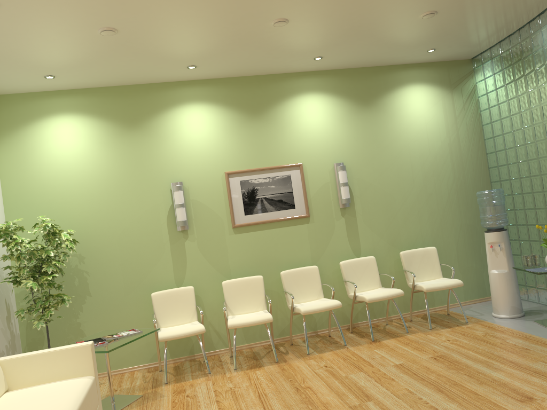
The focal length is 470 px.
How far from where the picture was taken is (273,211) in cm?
594

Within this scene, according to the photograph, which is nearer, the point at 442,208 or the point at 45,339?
the point at 45,339

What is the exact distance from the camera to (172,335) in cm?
489

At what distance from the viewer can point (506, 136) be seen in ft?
20.2

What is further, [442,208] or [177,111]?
[442,208]

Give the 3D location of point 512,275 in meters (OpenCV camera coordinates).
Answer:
(2.78, 0.82, 5.51)

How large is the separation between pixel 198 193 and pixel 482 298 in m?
4.07

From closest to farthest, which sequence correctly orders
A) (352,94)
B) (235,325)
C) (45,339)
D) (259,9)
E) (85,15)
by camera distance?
(85,15)
(259,9)
(235,325)
(45,339)
(352,94)

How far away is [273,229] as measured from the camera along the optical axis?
19.5ft

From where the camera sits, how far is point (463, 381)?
3.88 m

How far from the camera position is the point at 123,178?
559 cm

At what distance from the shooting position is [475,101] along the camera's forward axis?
6608 millimetres

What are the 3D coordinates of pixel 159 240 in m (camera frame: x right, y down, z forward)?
(-1.36, 0.42, 5.64)

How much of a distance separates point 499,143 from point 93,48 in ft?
16.7

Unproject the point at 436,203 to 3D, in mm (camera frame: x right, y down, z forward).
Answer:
(2199, -25, 6403)

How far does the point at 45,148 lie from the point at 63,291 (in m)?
1.66

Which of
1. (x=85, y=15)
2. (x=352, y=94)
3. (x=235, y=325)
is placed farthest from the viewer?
(x=352, y=94)

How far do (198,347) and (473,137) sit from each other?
4605 millimetres

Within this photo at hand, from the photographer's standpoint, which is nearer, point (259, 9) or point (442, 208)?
point (259, 9)

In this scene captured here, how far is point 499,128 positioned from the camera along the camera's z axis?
6264 mm

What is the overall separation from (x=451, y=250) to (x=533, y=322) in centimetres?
145

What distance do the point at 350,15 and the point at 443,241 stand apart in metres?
3.35

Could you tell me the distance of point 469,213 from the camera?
6.50 metres
